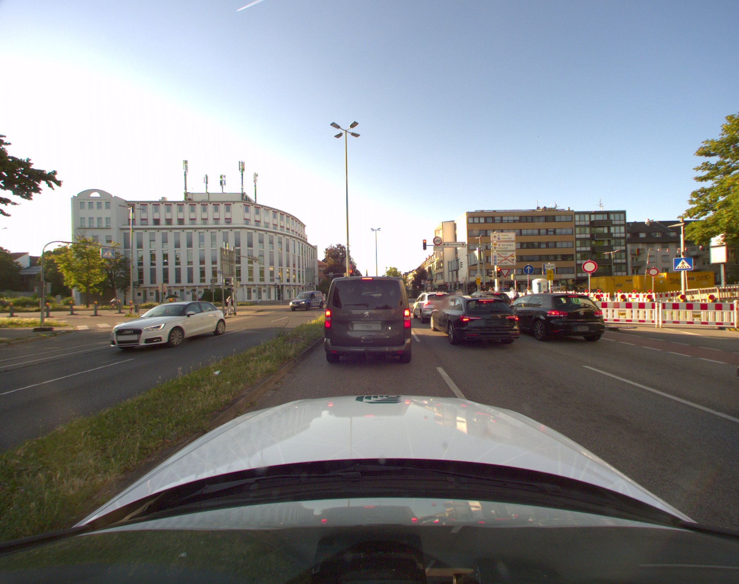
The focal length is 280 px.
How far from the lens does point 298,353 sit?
20.9 ft

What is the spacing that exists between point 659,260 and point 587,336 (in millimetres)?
76883

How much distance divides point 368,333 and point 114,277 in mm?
67275

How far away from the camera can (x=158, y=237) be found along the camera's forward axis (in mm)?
56178

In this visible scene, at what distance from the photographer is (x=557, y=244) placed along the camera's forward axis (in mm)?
59832

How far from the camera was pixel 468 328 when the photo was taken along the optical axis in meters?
7.29

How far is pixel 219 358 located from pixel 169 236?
209ft

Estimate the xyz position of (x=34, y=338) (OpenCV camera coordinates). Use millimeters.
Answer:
(-16142, 2253, 13122)

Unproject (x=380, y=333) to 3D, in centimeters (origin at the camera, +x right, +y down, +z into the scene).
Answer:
(12, 87, 564)

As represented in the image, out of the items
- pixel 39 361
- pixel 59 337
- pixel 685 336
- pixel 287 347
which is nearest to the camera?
pixel 287 347

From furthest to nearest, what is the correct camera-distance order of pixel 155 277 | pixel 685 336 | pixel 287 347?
1. pixel 155 277
2. pixel 685 336
3. pixel 287 347

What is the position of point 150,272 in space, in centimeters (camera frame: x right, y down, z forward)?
(-4527, -360, 5588)

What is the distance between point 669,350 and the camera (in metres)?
6.89

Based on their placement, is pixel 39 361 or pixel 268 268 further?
pixel 268 268

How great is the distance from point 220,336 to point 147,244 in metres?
61.1

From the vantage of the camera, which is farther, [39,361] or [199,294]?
[199,294]

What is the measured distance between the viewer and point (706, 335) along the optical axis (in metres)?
9.19

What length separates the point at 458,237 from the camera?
64.8m

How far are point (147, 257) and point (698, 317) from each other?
75.1 meters

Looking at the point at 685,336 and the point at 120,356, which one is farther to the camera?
the point at 685,336

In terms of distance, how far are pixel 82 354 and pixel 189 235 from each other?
5805 centimetres

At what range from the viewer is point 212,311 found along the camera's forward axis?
1082 centimetres

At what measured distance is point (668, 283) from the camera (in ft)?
115
